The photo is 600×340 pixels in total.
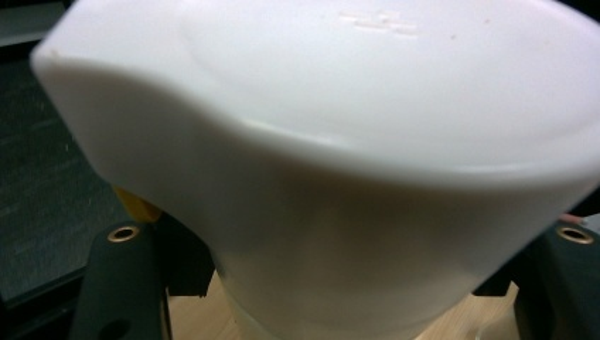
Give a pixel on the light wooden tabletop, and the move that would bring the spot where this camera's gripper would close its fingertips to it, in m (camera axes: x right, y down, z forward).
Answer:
(204, 315), offset (-0.094, 0.123, 0.159)

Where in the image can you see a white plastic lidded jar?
(340,142)

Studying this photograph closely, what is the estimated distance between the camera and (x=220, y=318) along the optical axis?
0.271m
